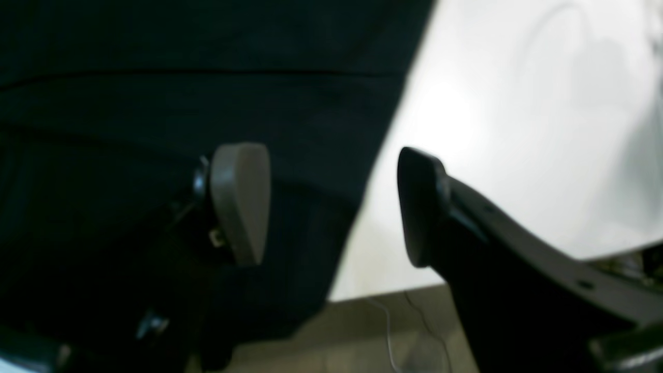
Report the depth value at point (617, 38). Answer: Around 18.9 centimetres
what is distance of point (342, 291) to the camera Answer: Around 16.8 centimetres
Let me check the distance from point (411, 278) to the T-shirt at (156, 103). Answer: Around 17.5 centimetres
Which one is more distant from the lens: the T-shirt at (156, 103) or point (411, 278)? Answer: Point (411, 278)
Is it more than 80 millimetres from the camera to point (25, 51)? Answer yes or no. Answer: Yes
